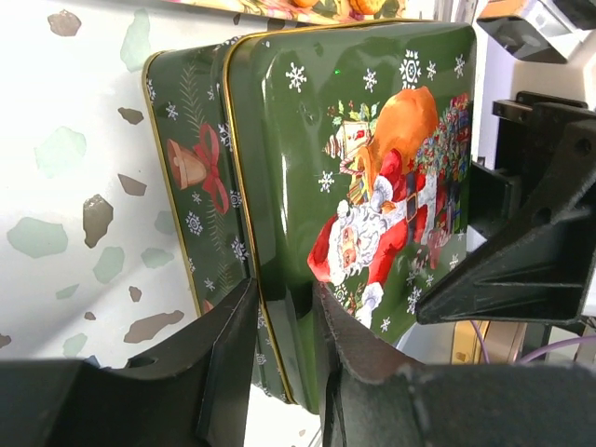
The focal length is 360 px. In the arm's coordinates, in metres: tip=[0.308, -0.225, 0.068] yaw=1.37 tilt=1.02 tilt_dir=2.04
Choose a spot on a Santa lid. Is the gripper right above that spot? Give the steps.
Santa lid: at (372, 186)
Going straight down, the gripper lands at: (283, 286)
Offset right in the image ≈ 0.040 m
Offset up in the image ≈ 0.038 m
Image right, in the arm's axes = (cos(yaw), sin(yaw)) = (cos(1.37), sin(1.37)) = (0.199, 0.980)
Image up, in the arm's axes = (-sin(yaw), cos(yaw)) = (-0.980, 0.199)
Move = offset right × image right + offset up × image up = 0.040 × (0.199, 0.980) + 0.038 × (-0.980, 0.199) = (-0.029, 0.047) m
Goal = tip + move = (0.308, -0.225) + (-0.029, 0.047) = (0.279, -0.178) m
Distance to move = √((-0.029)² + 0.047²) = 0.055 m
Lined up (within 0.02 m)? 0.055 ≥ 0.02, so no
